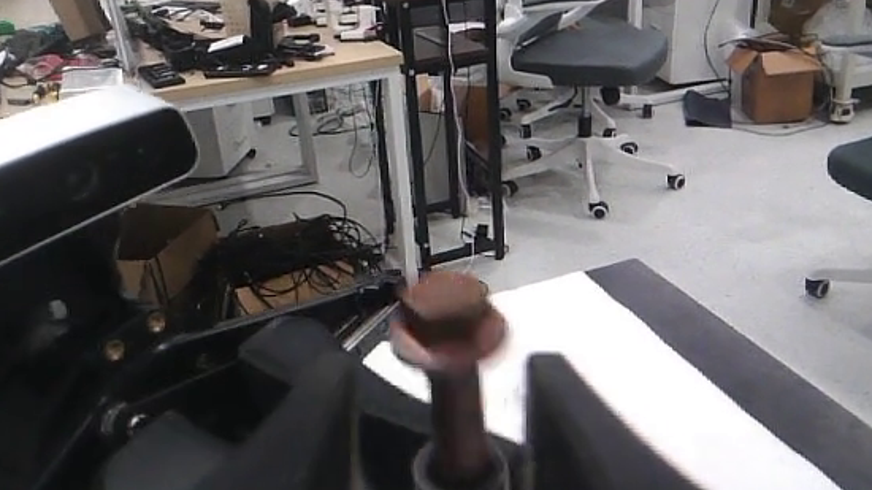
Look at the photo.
**Question:** Can you tell whether the cardboard box @ column 774, row 81 is broader than 0.8 meters?
A. No
B. Yes
**Answer:** A. No

**Question:** Report the depth value at the cardboard box @ column 774, row 81.
A. 1.75 meters
B. 3.22 meters
**Answer:** B. 3.22 meters

